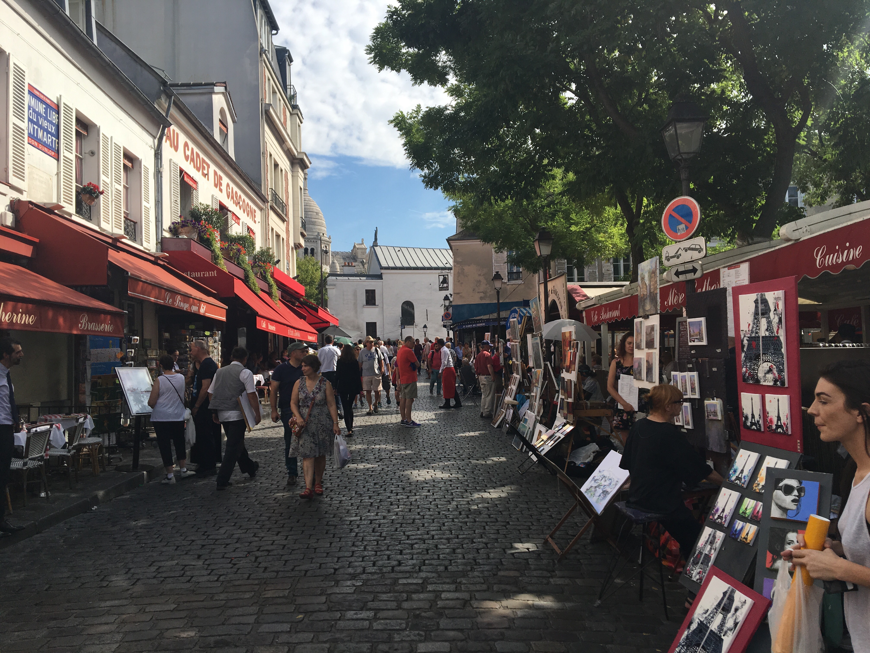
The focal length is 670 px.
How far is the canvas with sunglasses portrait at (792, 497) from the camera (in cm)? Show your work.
Edge pixels: (772, 498), (818, 498)
Real span ≈ 21.0 cm
Apparent span = 818 − 772 = 46 px
Distance from the camera = focal length × real span ÷ apparent span = 670 × 21.0 ÷ 46 = 305.9 cm
